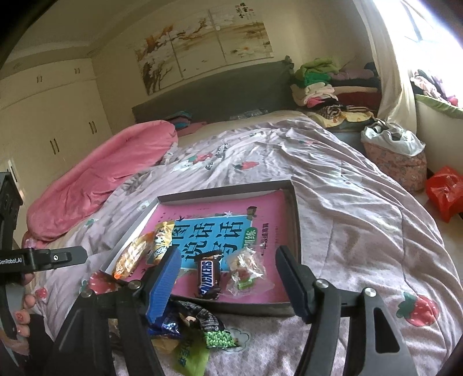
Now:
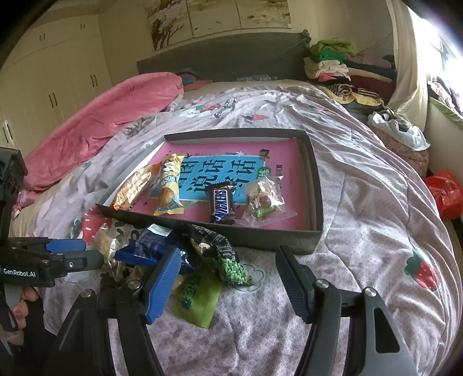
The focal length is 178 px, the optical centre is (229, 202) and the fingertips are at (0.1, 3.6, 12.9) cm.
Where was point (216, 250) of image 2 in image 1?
[199, 325]
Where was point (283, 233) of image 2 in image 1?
[261, 305]
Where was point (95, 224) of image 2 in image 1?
[100, 288]
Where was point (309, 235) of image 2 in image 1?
[285, 305]
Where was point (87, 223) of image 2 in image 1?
[93, 287]
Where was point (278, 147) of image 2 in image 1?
[265, 201]
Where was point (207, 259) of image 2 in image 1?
[194, 330]
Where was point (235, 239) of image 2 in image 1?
[219, 309]
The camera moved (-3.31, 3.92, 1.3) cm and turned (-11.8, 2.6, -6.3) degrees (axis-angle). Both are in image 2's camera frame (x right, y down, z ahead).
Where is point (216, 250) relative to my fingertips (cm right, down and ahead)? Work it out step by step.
In image 1: (199, 325)
Lens distortion: too large to triangulate
Depth by eye ≈ 14.4 cm
Right of the camera = (x - centre x) · depth / focal length = (216 - 229) · 14.4 / 178 = -1.1 cm
Down from the camera = (y - centre y) · depth / focal length = (250 - 202) · 14.4 / 178 = 3.9 cm
From the fingertips = (right, down, depth) - fingertips = (-1.1, 3.9, 14.4) - (0.1, 3.6, 12.9) = (-1.2, 0.3, 1.5) cm
Between the fingers? maybe
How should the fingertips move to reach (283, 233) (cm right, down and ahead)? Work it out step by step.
In image 1: (261, 305)
Lens distortion: noticeable, but triangulation still works here
With the camera's turn undone = (261, 305) rotated by (11.8, -2.6, 6.3) degrees = (242, 262)
Parallax in x = 242 - 283 = -41 px
Pixels from centre = 242 - 229 = 13 px
Depth = (focal length · move right - pixels from centre · move ahead) / parallax = (178 · (-3.31) - 13 · 1.3) / (-41) = (-589.18 - 16.9) / (-41) = -606.08 / (-41) = 14.8 cm
Right of the camera ≈ 4.7 cm
Down from the camera ≈ 2.7 cm
From the fingertips = (right, down, depth) - fingertips = (4.7, 2.7, 14.8) - (0.1, 3.6, 12.9) = (4.6, -0.9, 1.9) cm
Between the fingers? no
